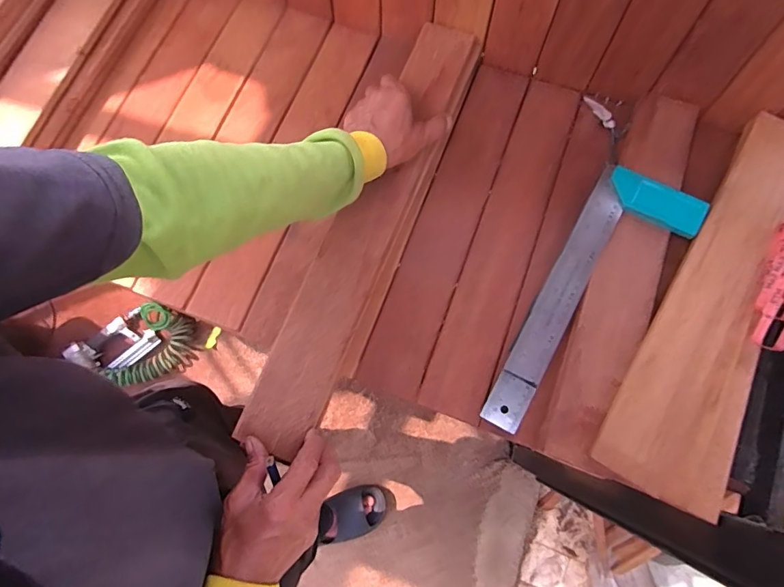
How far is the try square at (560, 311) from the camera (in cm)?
44.7
